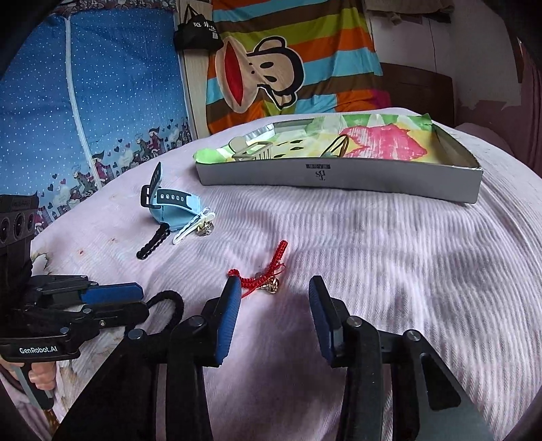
Q1. Of the point at (169, 299) and the point at (440, 272), is the latter farther from the camera?
A1. No

Q2. distance from camera to the point at (281, 302)? Roughly is fine.
A2. 13 centimeters

Q3. I'd like the distance from the camera to the point at (130, 327). Roughly is fine.
A3. 11 centimeters

Q4. Compare the point at (421, 276) with the point at (158, 216): which one is closer to the camera?
A4. The point at (421, 276)

Q5. Give me the range from the camera to the point at (412, 113). Roughly is fine.
A5. 39 centimeters

